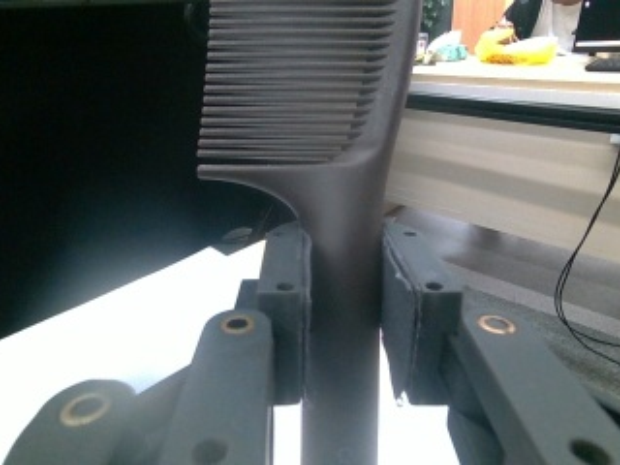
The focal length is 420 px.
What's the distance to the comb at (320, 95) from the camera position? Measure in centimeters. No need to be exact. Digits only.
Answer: 8
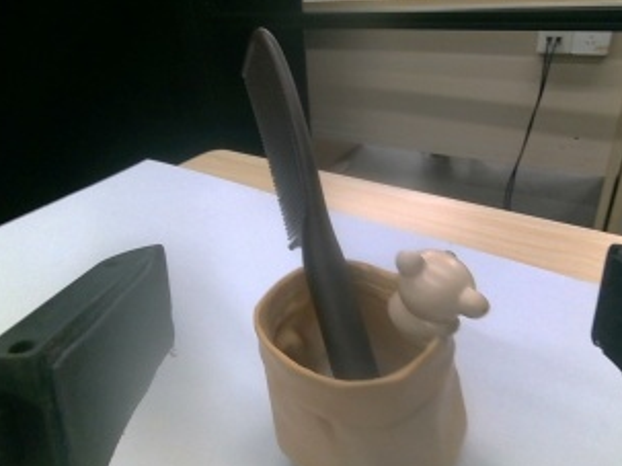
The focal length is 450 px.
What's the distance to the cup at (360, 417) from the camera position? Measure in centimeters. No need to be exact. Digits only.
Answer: 15
